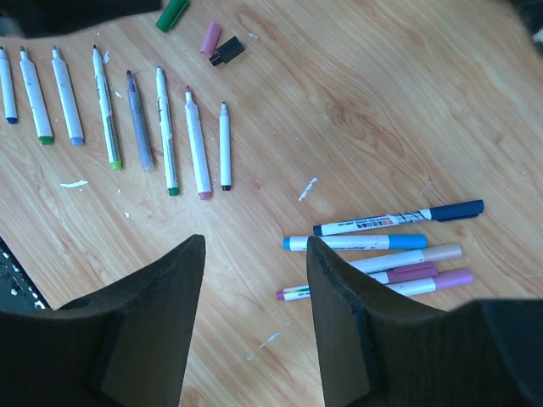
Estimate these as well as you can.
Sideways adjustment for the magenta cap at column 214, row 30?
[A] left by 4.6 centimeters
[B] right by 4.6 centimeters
[A] left by 4.6 centimeters
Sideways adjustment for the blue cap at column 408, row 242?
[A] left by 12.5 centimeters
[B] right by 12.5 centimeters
[B] right by 12.5 centimeters
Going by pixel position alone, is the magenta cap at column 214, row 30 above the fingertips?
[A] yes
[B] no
[A] yes
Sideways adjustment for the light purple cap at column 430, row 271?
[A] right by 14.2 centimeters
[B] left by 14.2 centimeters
[A] right by 14.2 centimeters
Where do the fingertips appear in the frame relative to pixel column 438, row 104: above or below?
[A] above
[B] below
[B] below
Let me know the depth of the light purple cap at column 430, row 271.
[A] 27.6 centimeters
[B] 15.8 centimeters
[A] 27.6 centimeters
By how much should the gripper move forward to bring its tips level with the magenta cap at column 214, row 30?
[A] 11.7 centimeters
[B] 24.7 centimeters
[B] 24.7 centimeters
